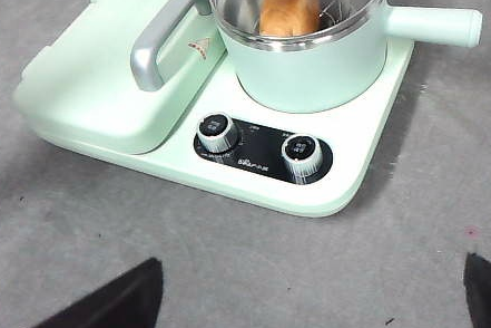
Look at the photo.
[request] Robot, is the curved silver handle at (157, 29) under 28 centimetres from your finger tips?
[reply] no
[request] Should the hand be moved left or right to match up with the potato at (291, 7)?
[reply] left
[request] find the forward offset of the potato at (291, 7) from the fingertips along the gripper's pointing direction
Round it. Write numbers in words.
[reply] thirty-four centimetres
